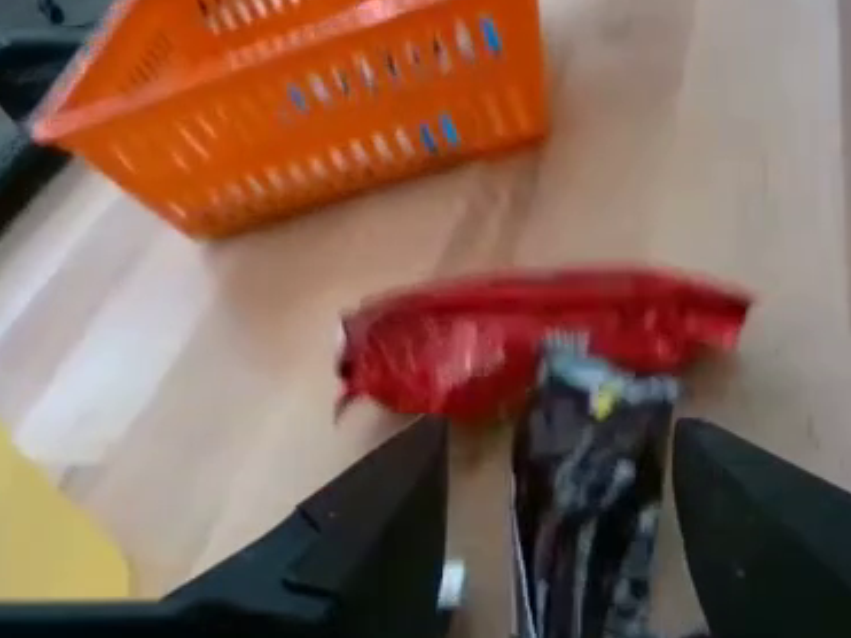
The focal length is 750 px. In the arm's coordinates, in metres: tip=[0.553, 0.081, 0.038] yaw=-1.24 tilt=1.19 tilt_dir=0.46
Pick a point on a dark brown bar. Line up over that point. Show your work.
Dark brown bar: pixel (583, 508)
Spot straight below the gripper: (588, 509)
Gap right in the picture ≈ -0.001 m
Gap up in the picture ≈ 0.001 m
Picture right, in the arm's axes = (cos(yaw), sin(yaw)) = (cos(-1.24), sin(-1.24)) = (0.325, -0.946)
Picture up, in the arm's axes = (-sin(yaw), cos(yaw)) = (0.946, 0.325)
Move = gap right · picture right + gap up · picture up = -0.001 · (0.325, -0.946) + 0.001 · (0.946, 0.325) = (0.001, 0.001) m
New position = tip + move = (0.553, 0.081) + (0.001, 0.001) = (0.554, 0.082) m
Length of the move = √(0.001² + 0.001²) = 0.001 m
Lined up before the move (within 0.02 m)? 0.001 < 0.02, so yes
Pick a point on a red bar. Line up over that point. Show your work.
Red bar: pixel (535, 336)
Spot straight below the gripper: (588, 509)
Gap right in the picture ≈ -0.006 m
Gap up in the picture ≈ 0.038 m
Picture right, in the arm's axes = (cos(yaw), sin(yaw)) = (cos(-1.24), sin(-1.24)) = (0.325, -0.946)
Picture up, in the arm's axes = (-sin(yaw), cos(yaw)) = (0.946, 0.325)
Move = gap right · picture right + gap up · picture up = -0.006 · (0.325, -0.946) + 0.038 · (0.946, 0.325) = (0.034, 0.018) m
New position = tip + move = (0.553, 0.081) + (0.034, 0.018) = (0.587, 0.099) m
Length of the move = √(0.034² + 0.018²) = 0.038 m
Lined up before the move (within 0.02 m)? 0.038 ≥ 0.02, so no
